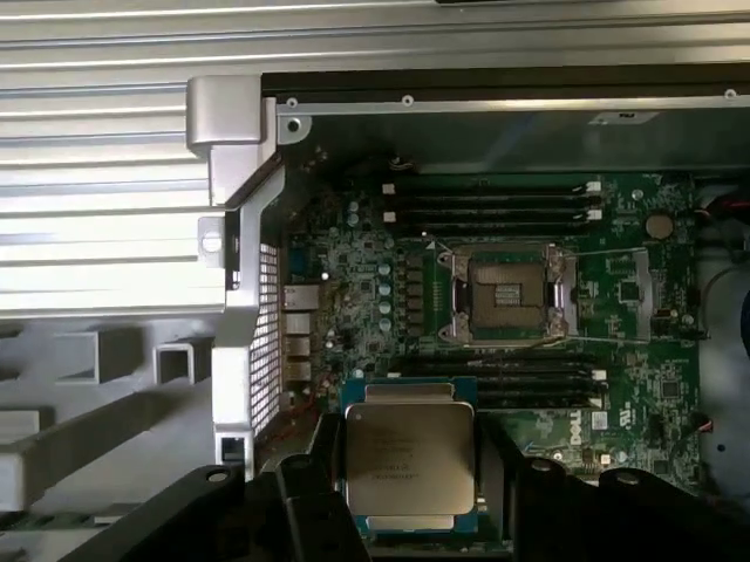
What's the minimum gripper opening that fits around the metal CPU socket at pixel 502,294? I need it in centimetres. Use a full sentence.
The estimated width of the metal CPU socket at pixel 502,294 is 8.6 cm.
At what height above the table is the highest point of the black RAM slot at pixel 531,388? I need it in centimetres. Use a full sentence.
The top of the black RAM slot at pixel 531,388 is 3.0 cm above the table.
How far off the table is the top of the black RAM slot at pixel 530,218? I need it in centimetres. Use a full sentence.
Measured up from the table, the highest point of the black RAM slot at pixel 530,218 is at 2.3 cm.
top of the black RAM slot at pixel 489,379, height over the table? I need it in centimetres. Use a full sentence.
Measured up from the table, the highest point of the black RAM slot at pixel 489,379 is at 2.1 cm.
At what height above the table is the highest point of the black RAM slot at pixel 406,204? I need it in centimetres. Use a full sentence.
Measured up from the table, the highest point of the black RAM slot at pixel 406,204 is at 2.8 cm.
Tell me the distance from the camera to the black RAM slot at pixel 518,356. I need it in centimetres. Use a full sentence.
Relative to the camera, the black RAM slot at pixel 518,356 sits at a depth of 34.4 cm.
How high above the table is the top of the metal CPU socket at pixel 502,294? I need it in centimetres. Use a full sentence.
Measured up from the table, the highest point of the metal CPU socket at pixel 502,294 is at 2.2 cm.
